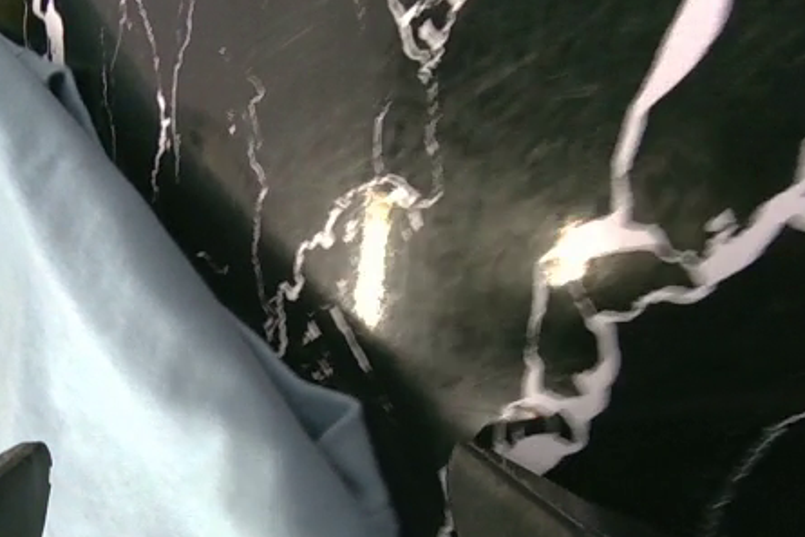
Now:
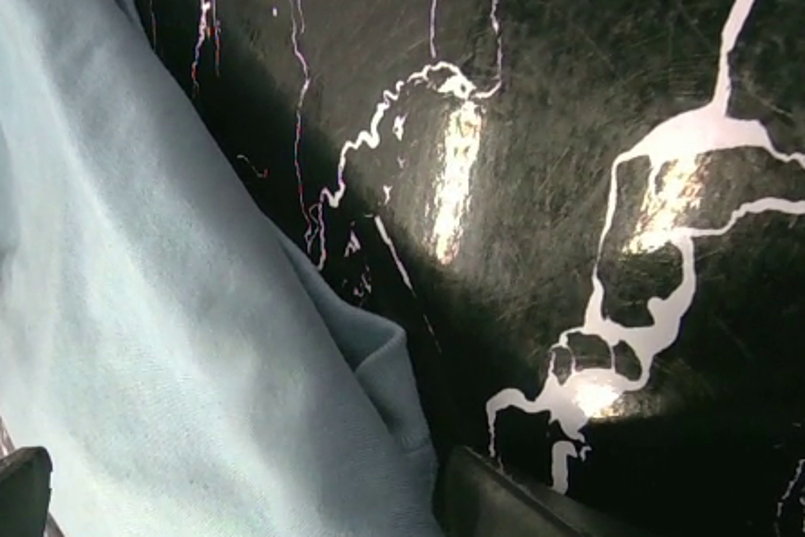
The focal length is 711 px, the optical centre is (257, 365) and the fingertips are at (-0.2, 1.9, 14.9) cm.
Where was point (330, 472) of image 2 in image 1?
[302, 536]
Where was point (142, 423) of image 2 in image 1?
[108, 507]
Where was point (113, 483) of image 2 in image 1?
out of view
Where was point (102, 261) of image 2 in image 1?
[66, 353]
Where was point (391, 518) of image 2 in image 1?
out of view
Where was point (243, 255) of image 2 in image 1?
[209, 343]
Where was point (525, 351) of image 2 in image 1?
[476, 423]
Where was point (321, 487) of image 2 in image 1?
out of view
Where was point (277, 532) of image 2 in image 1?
out of view
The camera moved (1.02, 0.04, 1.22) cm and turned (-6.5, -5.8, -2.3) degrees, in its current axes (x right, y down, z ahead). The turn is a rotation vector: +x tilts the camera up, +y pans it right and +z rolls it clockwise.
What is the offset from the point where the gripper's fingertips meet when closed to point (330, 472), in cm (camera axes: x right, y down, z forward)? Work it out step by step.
Match in image 1: (302, 536)
Lens distortion: small
Corrected for the turn = (302, 536) rotated by (6.5, 5.8, 2.3) degrees = (368, 457)
Parallax in x = 368 - 330 = 38 px
Pixels from centre = 368 - 257 = 111 px
Depth = (focal length * move right - pixels from centre * move ahead) / parallax = (711 * 1.02 - 111 * 1.22) / 38 = (725.22 - 135.42) / 38 = 589.8 / 38 = 15.5 cm
Right of the camera = (x - centre x) * depth / focal length = (330 - 257) * 15.5 / 711 = 1.6 cm
Down from the camera = (y - centre y) * depth / focal length = (472 - 365) * 15.5 / 711 = 2.3 cm
From the fingertips = (right, down, depth) - fingertips = (1.6, 2.3, 15.5) - (-0.2, 1.9, 14.9) = (1.8, 0.4, 0.6) cm
Would closing now pinch that exact spot? yes
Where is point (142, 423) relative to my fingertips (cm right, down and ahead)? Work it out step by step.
Match in image 1: (108, 507)
Lens distortion: small
Corrected for the turn = (108, 507) rotated by (6.5, 5.8, 2.3) degrees = (180, 419)
Parallax in x = 180 - 142 = 38 px
Pixels from centre = 180 - 257 = -77 px
Depth = (focal length * move right - pixels from centre * move ahead) / parallax = (711 * 1.02 - (-77) * 1.22) / 38 = (725.22 - (-93.94)) / 38 = 819.16 / 38 = 21.6 cm
Right of the camera = (x - centre x) * depth / focal length = (142 - 257) * 21.6 / 711 = -3.5 cm
Down from the camera = (y - centre y) * depth / focal length = (423 - 365) * 21.6 / 711 = 1.8 cm
From the fingertips = (right, down, depth) - fingertips = (-3.5, 1.8, 21.6) - (-0.2, 1.9, 14.9) = (-3.3, -0.1, 6.7) cm
Would closing now pinch that exact spot? no
